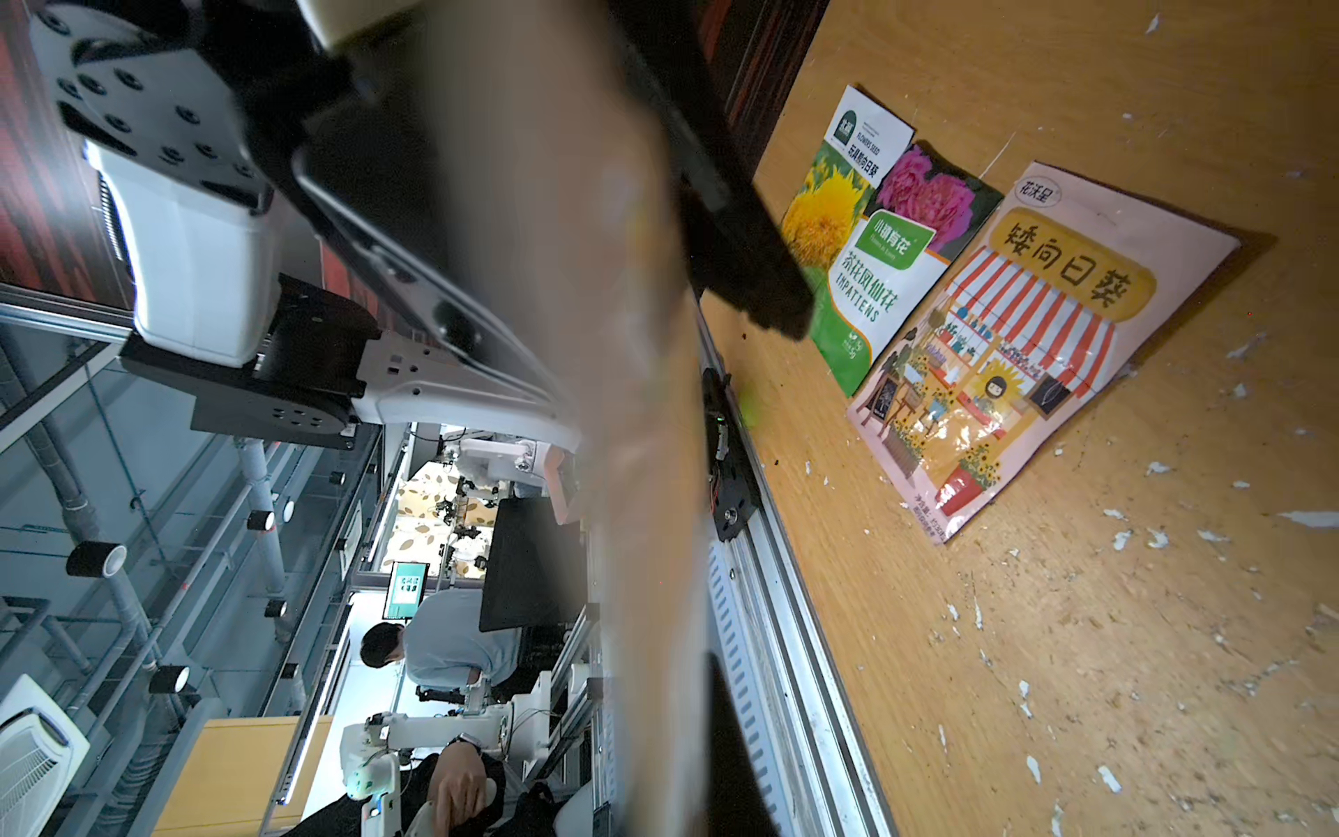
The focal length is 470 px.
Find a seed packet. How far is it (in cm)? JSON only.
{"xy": [1085, 266], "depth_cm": 22.1}
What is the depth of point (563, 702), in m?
0.573
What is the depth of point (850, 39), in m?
0.435
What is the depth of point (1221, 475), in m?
0.169
